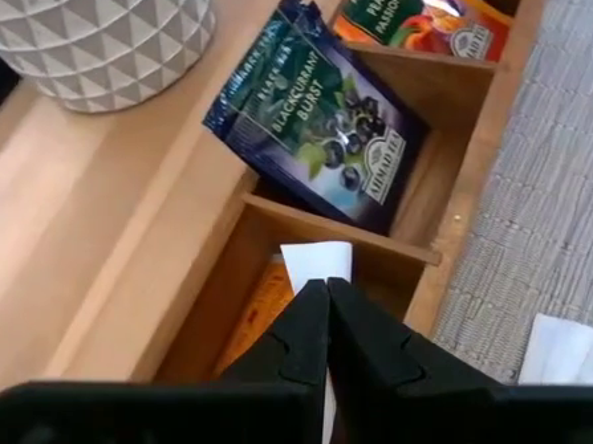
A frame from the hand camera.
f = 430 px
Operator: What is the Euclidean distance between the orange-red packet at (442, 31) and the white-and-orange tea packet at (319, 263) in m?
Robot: About 0.128 meters.
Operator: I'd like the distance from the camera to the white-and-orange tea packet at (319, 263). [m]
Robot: About 0.115 meters.
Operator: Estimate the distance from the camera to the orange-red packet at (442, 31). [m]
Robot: About 0.184 meters.
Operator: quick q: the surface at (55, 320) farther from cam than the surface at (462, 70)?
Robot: Yes.
